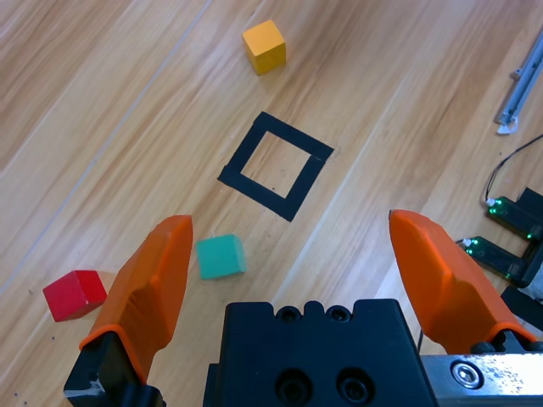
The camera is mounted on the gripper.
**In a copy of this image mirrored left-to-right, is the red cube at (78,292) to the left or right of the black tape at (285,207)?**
right

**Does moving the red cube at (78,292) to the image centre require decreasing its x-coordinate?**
no

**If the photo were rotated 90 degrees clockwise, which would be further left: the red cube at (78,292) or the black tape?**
the red cube

